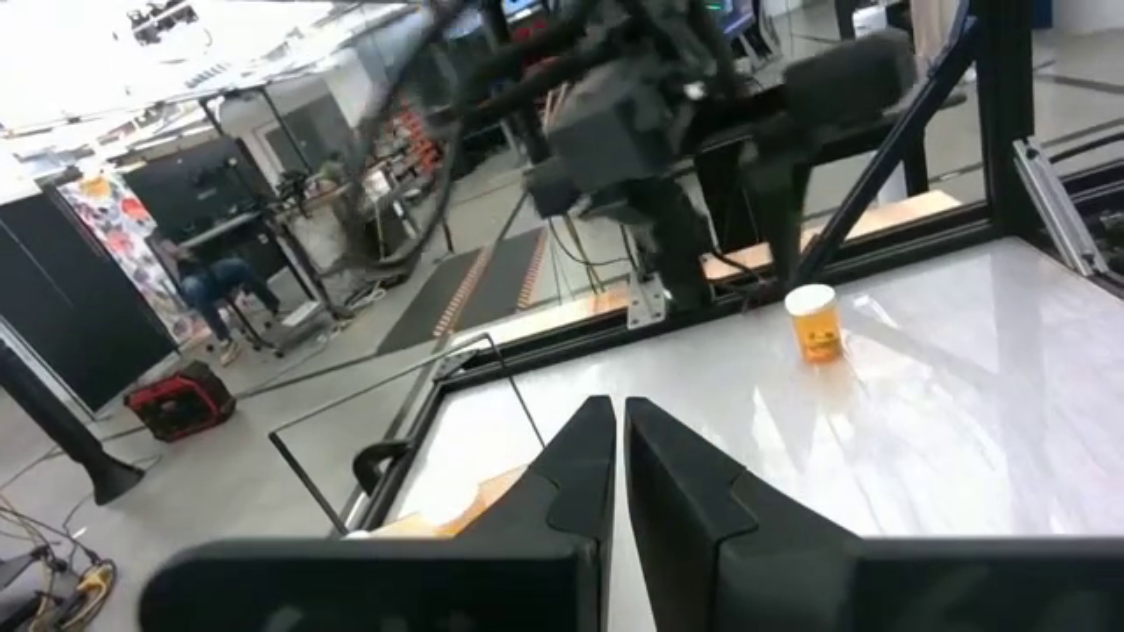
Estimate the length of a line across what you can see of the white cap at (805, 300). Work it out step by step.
True size ≈ 4.7 cm
Endpoints: (785, 307), (833, 291)
Apparent size = √((833 − 785)² + (307 − 291)²) = 51 px
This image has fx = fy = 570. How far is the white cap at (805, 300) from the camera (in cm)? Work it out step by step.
Distance from the camera = focal length × true size ÷ apparent size = 570 × 4.7 ÷ 51 = 52.5 cm
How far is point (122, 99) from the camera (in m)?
3.99
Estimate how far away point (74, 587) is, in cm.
233.3
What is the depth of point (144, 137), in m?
4.10
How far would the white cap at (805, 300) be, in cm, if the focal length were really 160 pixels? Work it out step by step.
Distance from the camera = focal length × true size ÷ apparent size = 160 × 4.7 ÷ 51 = 14.7 cm
